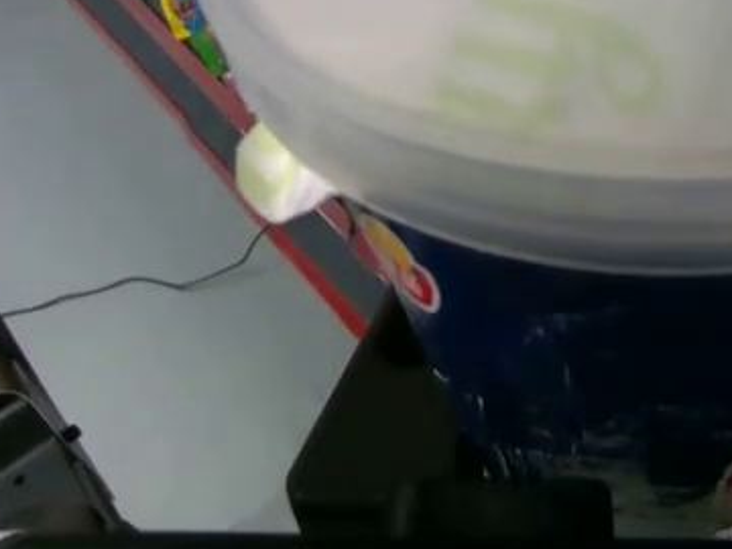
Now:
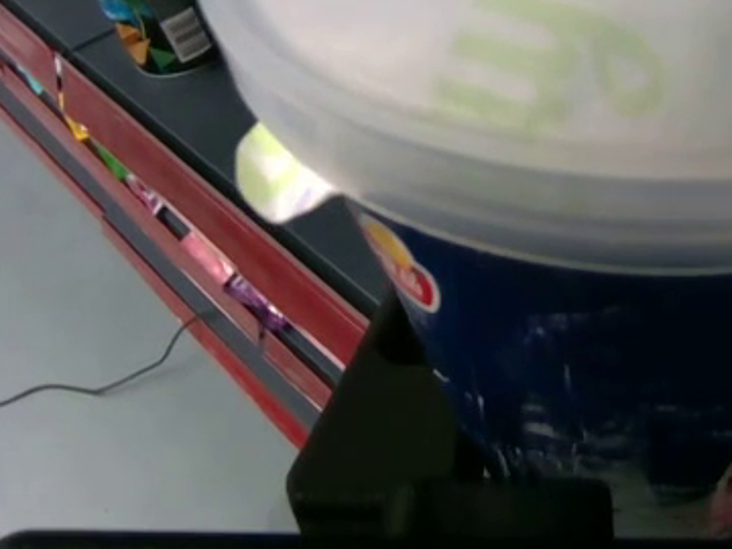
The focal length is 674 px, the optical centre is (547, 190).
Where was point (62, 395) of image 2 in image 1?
[148, 288]
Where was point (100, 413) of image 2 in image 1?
[184, 307]
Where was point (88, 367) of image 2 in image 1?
[173, 264]
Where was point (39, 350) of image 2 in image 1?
[128, 246]
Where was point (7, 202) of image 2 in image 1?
[98, 108]
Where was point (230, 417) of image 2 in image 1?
[304, 319]
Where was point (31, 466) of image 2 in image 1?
[123, 349]
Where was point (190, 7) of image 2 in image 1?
out of view
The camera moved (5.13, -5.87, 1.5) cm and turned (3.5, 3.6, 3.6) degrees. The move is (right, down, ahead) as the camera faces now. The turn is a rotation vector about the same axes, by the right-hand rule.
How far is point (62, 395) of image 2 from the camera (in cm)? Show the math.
In image 1: (148, 288)
Lens distortion: small
Without the rotation = (148, 288) rotated by (-3.5, -3.6, -3.6) degrees = (92, 363)
Disparity in y = 363 - 395 = -32 px
Pixels from centre = 363 - 190 = 173 px
Depth = (focal length * move down - pixels from centre * move ahead) / disparity = (674 * (-5.87) - 173 * 1.5) / (-32) = (-3956.38 - 259.5) / (-32) = -4215.88 / (-32) = 131.7 cm
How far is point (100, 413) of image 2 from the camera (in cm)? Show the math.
In image 1: (184, 307)
Lens distortion: small
Without the rotation = (184, 307) rotated by (-3.5, -3.6, -3.6) degrees = (132, 380)
Disparity in y = 380 - 413 = -33 px
Pixels from centre = 380 - 190 = 190 px
Depth = (focal length * move down - pixels from centre * move ahead) / disparity = (674 * (-5.87) - 190 * 1.5) / (-33) = (-3956.38 - 285) / (-33) = -4241.38 / (-33) = 128.5 cm
